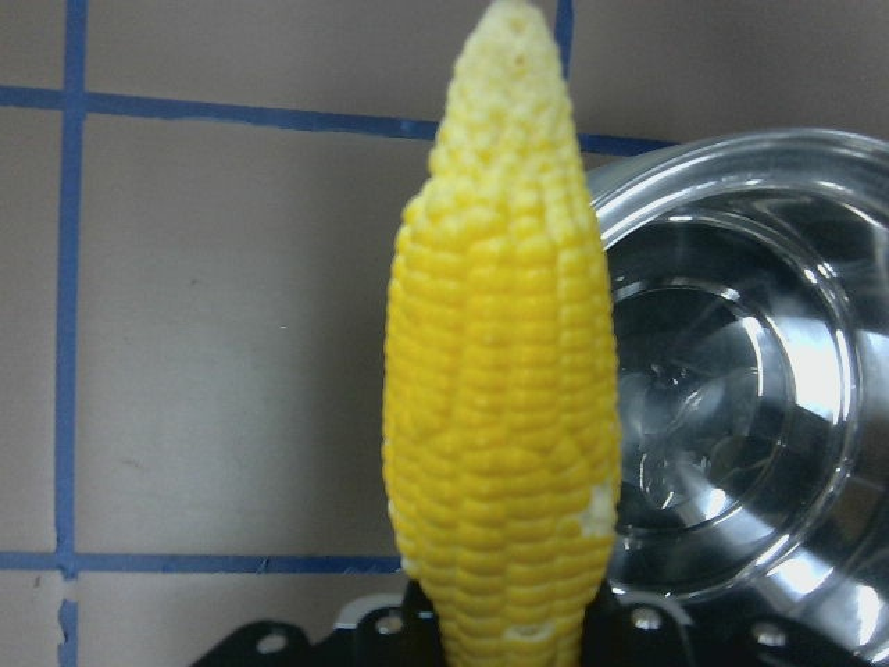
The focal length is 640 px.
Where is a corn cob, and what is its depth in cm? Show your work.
Position in the image: (502, 431)
Edge pixels: (386, 333), (611, 333)
Apparent span = 611 - 386 = 225 px
Actual span ≈ 3.9 cm
Distance from the camera = focal length × actual span / apparent span = 640 × 3.9 / 225 = 11.1 cm
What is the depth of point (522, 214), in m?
0.100
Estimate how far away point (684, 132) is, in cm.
34.4
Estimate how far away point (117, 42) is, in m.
0.313
